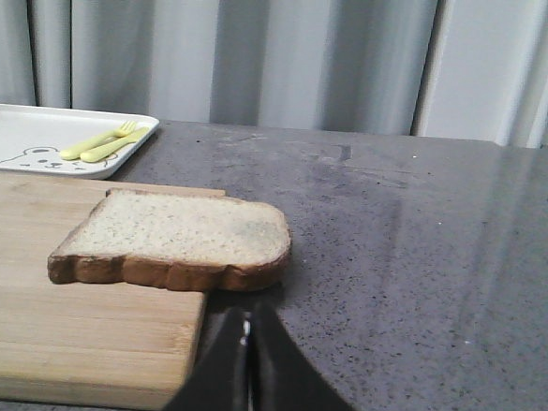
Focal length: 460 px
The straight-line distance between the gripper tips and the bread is 0.176 meters.
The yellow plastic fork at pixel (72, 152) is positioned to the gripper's left.
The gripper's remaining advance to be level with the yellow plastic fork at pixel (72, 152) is 0.402 meters.
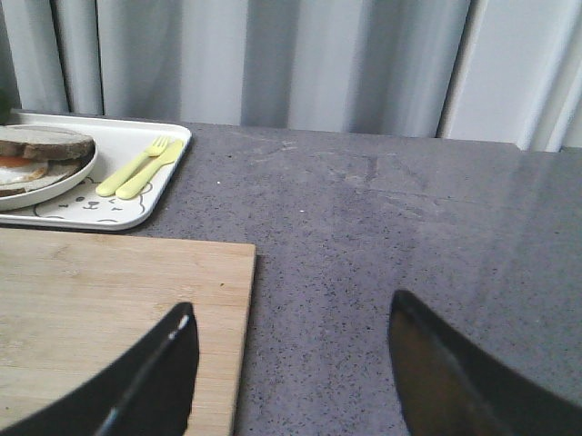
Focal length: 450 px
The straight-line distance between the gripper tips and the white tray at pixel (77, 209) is 0.437 meters.
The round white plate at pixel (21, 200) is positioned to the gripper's left.
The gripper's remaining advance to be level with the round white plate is 0.339 meters.
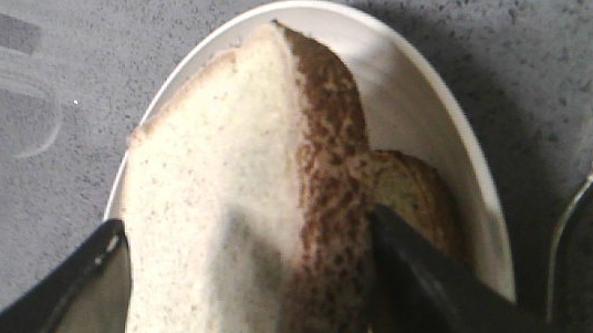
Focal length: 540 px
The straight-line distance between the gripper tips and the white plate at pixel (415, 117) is 0.077 meters.
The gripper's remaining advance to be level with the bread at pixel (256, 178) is 0.008 meters.
